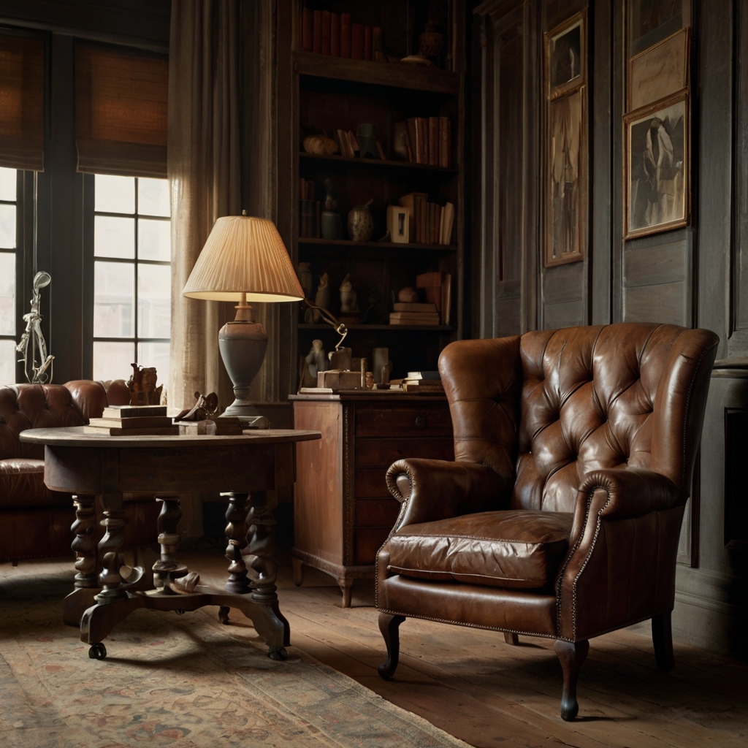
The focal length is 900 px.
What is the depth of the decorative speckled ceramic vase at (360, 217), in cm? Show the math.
Opposite edges: (359, 205), (361, 241)
True size ≈ 18.5 cm
Size in the image = √((361 − 359)² + (241 − 205)²) = 36 px
Depth = focal length × true size / size in the image = 900 × 18.5 / 36 = 462.5 cm
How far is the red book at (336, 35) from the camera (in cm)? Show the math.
Opposite edges: (336, 13), (335, 56)
True size ≈ 21.8 cm
Size in the image = √((336 − 335)² + (56 − 13)²) = 43 px
Depth = focal length × true size / size in the image = 900 × 21.8 / 43 = 456.3 cm
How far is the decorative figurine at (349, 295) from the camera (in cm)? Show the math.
Opposite edges: (347, 273), (349, 311)
True size ≈ 19.4 cm
Size in the image = √((349 − 347)² + (311 − 273)²) = 38 px
Depth = focal length × true size / size in the image = 900 × 19.4 / 38 = 459.5 cm
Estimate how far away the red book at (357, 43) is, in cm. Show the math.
Opposite edges: (358, 23), (357, 59)
True size ≈ 18.3 cm
Size in the image = √((358 − 357)² + (59 − 23)²) = 36 px
Depth = focal length × true size / size in the image = 900 × 18.3 / 36 = 457.5 cm
